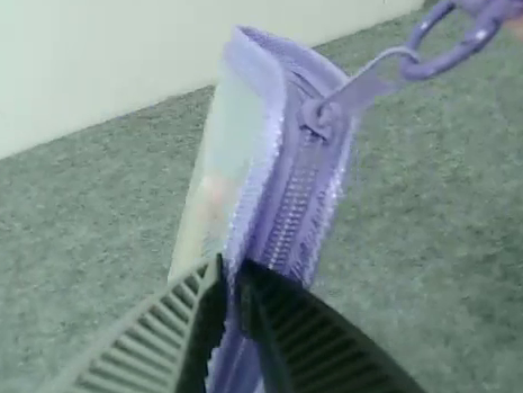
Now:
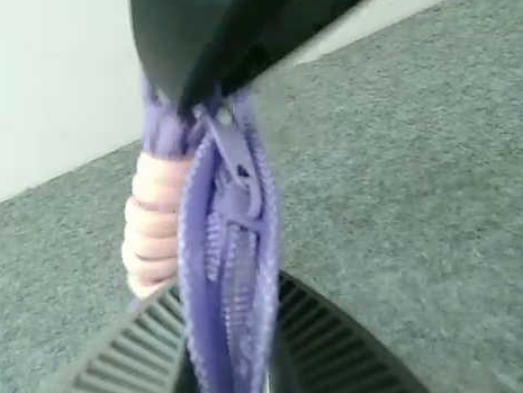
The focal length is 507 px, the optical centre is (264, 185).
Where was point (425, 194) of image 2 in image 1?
[373, 216]
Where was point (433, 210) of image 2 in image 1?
[380, 233]
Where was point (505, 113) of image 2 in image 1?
[453, 139]
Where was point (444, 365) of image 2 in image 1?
out of view
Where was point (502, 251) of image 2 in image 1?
[442, 281]
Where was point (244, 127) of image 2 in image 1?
moved
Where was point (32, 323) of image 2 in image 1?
out of view
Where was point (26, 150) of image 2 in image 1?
out of view
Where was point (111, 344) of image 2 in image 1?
on the gripper
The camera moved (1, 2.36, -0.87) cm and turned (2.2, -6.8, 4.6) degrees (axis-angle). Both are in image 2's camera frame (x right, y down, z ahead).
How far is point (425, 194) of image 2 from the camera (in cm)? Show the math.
In image 1: (373, 216)
Lens distortion: small
Corrected for the turn = (373, 216) rotated by (-2.2, 6.8, -4.6) degrees = (441, 225)
Disparity in y = 225 - 194 = 31 px
Pixels from centre = 225 - 185 = 40 px
Depth = (focal length · move down - pixels from centre · move ahead) / disparity = (507 · 2.36 - 40 · (-0.87)) / 31 = (1196.52 - (-34.8)) / 31 = 1231.32 / 31 = 39.7 cm
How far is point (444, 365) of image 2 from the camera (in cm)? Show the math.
In image 1: out of view, so can't triangulate
Depth by eye ≈ 28.4 cm
